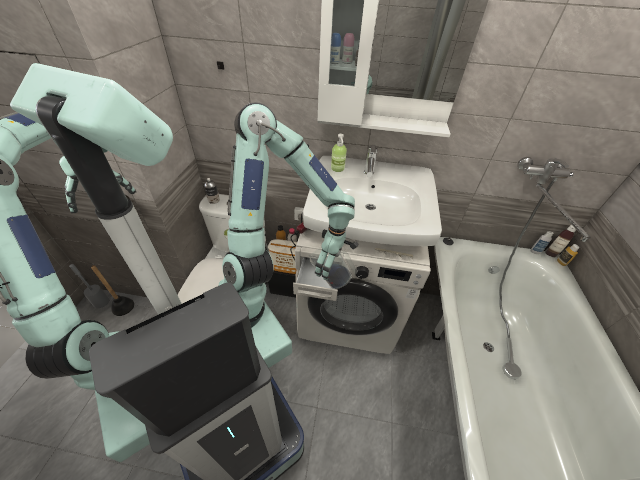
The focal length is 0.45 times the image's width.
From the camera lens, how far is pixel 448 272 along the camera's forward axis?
1616 mm

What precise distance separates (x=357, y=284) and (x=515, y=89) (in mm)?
1056

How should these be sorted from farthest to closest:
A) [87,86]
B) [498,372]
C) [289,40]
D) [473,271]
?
[473,271] > [498,372] > [289,40] > [87,86]

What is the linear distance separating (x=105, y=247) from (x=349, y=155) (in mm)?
1517

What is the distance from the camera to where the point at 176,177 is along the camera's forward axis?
1587 millimetres

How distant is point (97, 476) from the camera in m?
1.394

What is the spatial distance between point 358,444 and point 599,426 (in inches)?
41.33

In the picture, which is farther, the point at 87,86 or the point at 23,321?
the point at 23,321

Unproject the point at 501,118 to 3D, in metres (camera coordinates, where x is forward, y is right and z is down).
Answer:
(1.325, 0.804, -0.538)

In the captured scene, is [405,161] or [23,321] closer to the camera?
[23,321]

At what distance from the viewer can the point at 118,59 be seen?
3.673 feet

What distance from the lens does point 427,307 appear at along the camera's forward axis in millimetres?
2136

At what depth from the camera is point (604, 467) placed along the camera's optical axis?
47.48 inches

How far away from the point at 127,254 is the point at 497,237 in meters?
1.864

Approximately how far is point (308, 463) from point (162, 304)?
129.9 cm

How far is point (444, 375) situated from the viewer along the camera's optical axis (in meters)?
1.795

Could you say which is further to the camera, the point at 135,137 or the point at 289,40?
the point at 289,40

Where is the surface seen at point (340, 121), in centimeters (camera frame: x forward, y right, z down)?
(129.9, 8.9, -51.4)

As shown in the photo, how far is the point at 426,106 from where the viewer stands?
1.327 m

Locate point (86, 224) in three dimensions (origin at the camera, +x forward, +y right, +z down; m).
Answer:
(1.649, -1.287, -0.085)

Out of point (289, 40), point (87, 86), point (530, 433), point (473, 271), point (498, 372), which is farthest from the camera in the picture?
point (473, 271)

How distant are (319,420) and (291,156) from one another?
1.421 m

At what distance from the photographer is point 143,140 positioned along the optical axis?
1.288 ft
